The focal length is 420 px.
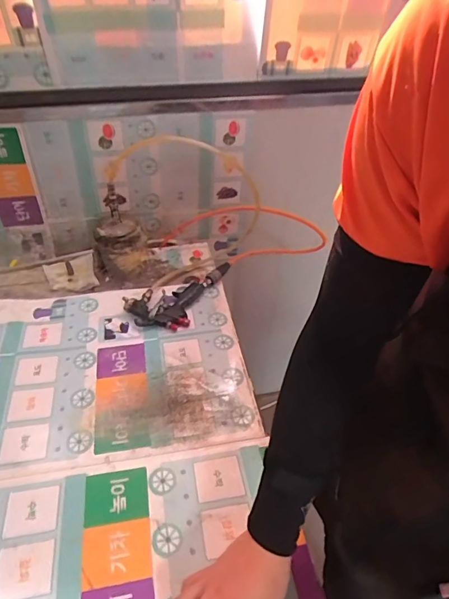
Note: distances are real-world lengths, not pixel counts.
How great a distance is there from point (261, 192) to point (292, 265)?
34.1cm

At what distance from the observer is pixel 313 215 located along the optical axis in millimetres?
1117

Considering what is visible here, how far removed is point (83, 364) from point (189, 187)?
0.425 metres

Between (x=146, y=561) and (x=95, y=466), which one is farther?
(x=95, y=466)

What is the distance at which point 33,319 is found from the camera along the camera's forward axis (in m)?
0.792

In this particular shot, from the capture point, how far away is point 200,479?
0.603 meters

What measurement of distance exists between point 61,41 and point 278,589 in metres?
0.755

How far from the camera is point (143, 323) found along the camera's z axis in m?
0.795

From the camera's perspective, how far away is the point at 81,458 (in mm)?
609

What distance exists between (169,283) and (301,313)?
646 mm

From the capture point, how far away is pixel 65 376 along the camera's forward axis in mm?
709

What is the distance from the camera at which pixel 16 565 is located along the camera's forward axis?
509 millimetres

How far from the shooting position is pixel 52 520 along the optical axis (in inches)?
21.61

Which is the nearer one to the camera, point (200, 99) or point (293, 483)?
point (293, 483)

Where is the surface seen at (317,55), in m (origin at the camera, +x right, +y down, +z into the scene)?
(0.174, -0.458, 0.780)

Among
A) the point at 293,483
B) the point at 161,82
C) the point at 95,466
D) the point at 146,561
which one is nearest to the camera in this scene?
the point at 293,483

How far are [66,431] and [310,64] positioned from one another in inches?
30.70

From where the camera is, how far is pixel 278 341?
4.681 ft

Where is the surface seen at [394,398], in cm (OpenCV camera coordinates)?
(18.0, 10.4, 43.9)

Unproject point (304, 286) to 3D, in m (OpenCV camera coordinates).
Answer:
(0.260, -0.041, 1.344)

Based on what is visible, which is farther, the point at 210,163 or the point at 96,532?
the point at 210,163

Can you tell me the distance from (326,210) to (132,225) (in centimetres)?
55.8

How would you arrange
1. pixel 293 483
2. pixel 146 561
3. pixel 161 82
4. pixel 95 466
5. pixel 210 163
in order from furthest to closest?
pixel 210 163
pixel 161 82
pixel 95 466
pixel 146 561
pixel 293 483
